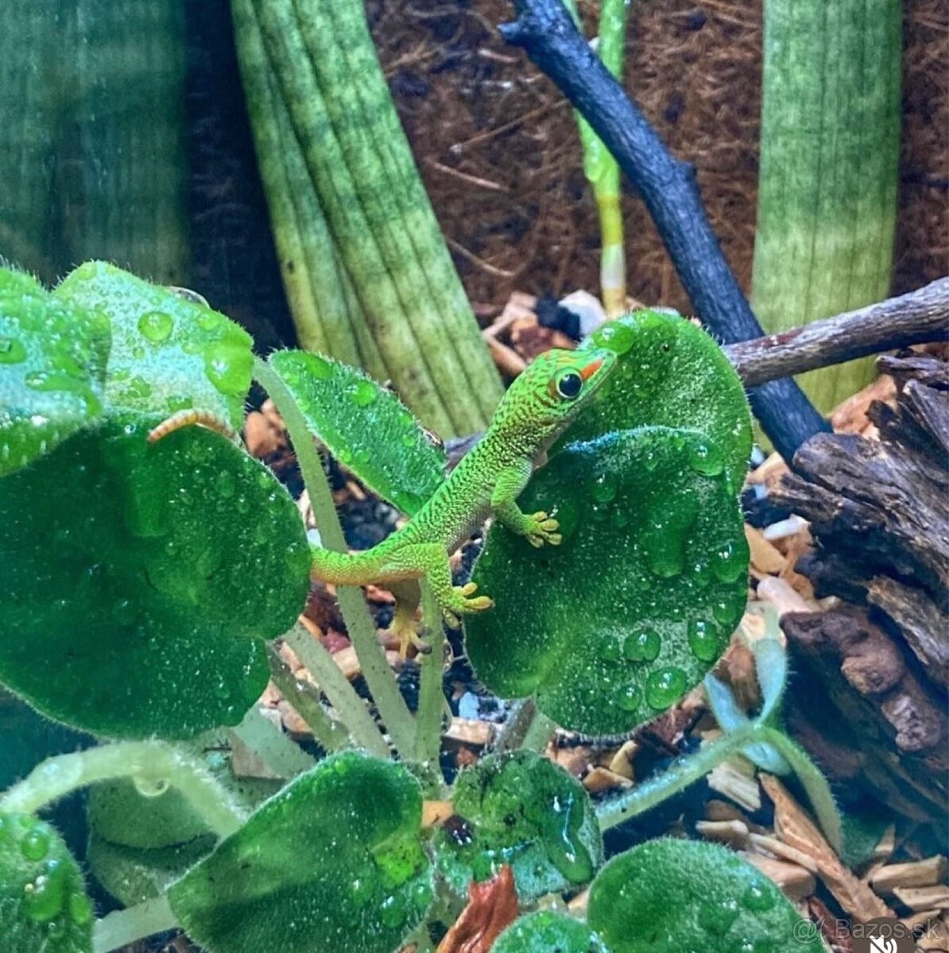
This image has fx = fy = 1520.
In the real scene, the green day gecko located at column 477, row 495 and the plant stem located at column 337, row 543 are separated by 0.019 metres, point to point.
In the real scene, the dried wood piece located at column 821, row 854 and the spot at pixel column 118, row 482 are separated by 0.107 metres, point to point.
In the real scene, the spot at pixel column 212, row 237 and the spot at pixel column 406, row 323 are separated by 0.039 metres, point to point.
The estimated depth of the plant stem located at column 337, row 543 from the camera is 0.192 metres.
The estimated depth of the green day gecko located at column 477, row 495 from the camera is 0.196 metres.
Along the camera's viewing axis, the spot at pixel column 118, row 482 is 0.150 metres out.
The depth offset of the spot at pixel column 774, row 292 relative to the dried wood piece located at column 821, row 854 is 0.062 metres.
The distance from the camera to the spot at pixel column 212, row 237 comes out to 0.257 metres.
